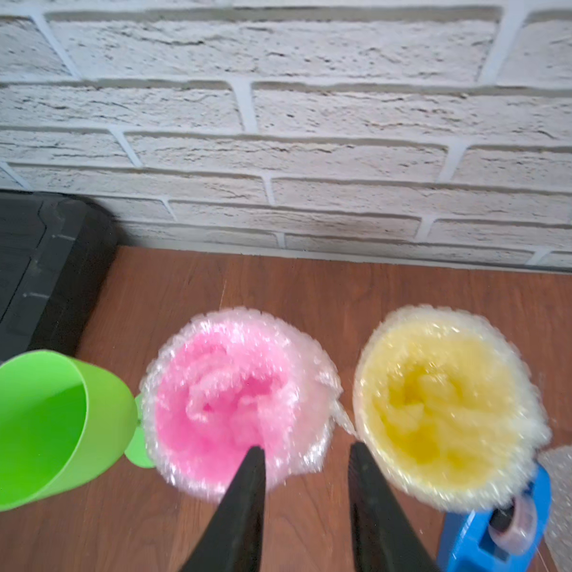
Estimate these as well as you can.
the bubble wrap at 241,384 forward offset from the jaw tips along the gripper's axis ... 3.5 inches
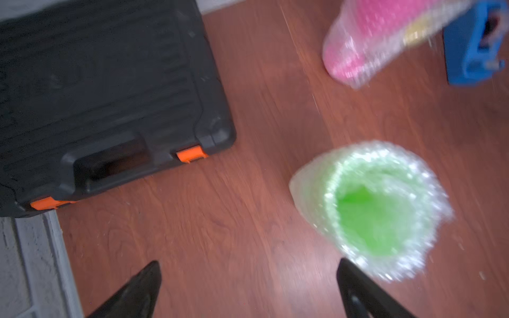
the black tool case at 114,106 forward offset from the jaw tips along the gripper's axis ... 8.4 inches
